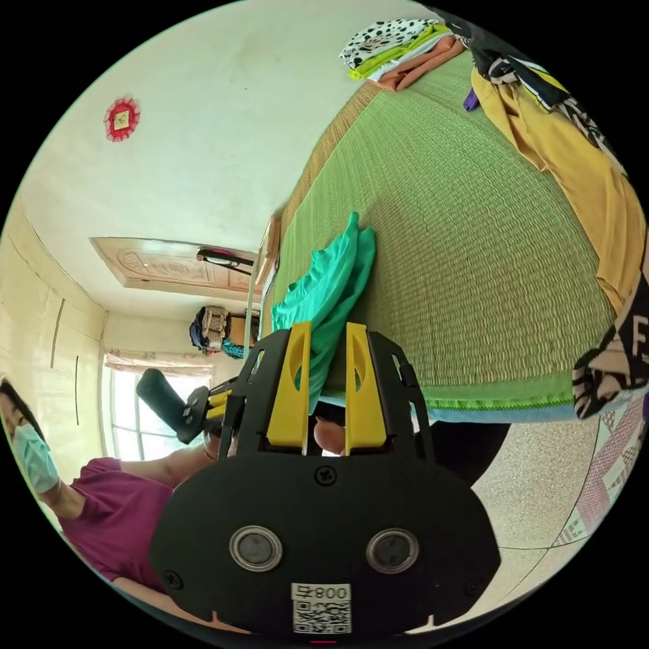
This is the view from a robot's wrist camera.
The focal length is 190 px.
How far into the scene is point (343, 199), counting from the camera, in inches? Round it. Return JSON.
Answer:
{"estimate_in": 16}
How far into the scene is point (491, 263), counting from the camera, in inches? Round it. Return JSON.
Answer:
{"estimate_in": 5}
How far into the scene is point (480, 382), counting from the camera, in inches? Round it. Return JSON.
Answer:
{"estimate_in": 5}
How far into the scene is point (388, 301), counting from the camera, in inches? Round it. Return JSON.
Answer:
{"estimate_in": 10}
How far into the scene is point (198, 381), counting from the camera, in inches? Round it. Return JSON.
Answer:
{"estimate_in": 111}
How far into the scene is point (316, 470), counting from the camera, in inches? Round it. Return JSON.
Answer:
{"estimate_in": 2}
